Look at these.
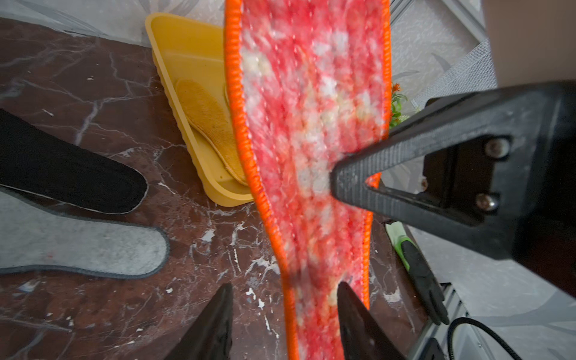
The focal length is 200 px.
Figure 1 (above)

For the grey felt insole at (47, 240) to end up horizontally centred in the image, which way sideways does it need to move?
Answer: right
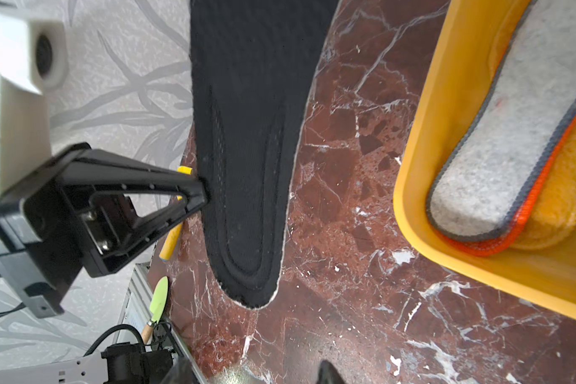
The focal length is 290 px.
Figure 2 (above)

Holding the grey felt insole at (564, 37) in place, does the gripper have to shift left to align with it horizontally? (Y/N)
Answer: N
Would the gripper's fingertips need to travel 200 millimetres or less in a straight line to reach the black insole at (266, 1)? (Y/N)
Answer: Y
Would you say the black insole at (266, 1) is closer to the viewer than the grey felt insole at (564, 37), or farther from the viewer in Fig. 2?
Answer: closer
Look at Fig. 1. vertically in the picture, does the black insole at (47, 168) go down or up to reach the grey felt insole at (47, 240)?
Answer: down
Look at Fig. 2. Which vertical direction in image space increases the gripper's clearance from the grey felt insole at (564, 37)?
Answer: down
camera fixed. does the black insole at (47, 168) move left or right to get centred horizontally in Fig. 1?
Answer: right
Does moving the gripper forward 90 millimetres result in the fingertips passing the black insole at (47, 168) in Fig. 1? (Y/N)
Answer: N
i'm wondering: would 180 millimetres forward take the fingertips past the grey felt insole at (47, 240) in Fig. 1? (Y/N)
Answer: Y
